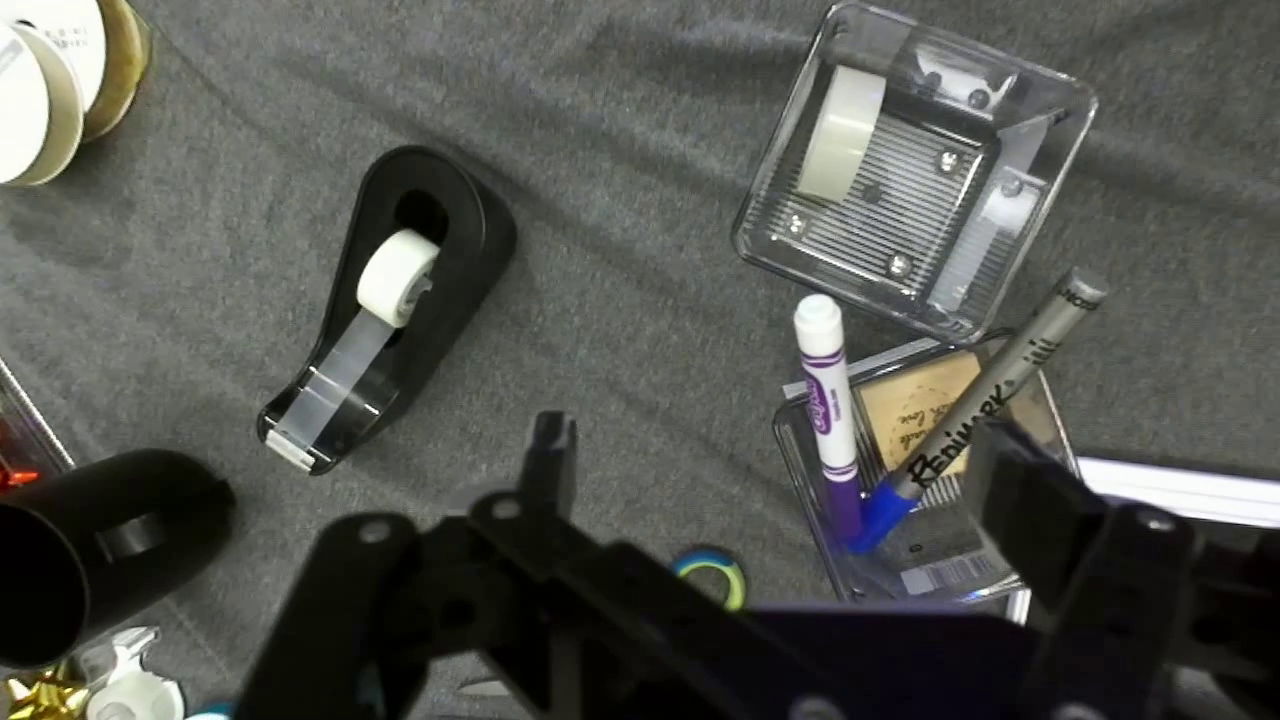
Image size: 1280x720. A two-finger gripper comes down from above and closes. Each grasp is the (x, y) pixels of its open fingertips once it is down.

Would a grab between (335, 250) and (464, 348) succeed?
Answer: Yes

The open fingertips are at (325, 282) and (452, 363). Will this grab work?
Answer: Yes

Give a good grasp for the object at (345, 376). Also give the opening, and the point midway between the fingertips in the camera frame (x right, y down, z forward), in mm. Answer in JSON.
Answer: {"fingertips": [[332, 272], [456, 354]], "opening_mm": 75, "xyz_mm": [-122, -25, 364]}

